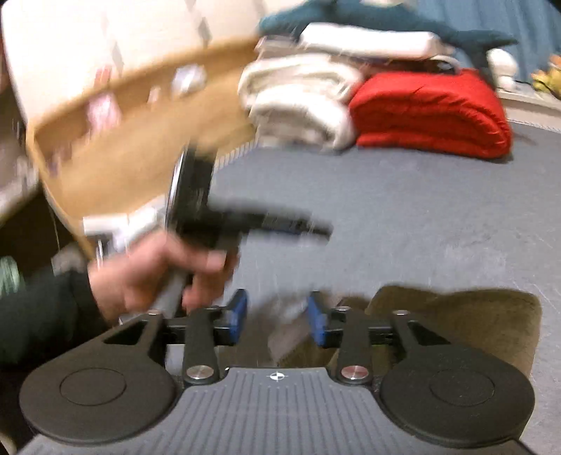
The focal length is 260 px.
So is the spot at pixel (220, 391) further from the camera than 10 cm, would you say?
No
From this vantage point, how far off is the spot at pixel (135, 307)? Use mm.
Approx. 250 mm
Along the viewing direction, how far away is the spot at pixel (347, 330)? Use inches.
Approx. 3 in
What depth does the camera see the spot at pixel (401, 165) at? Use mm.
Approx. 711 mm
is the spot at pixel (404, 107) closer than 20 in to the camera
No
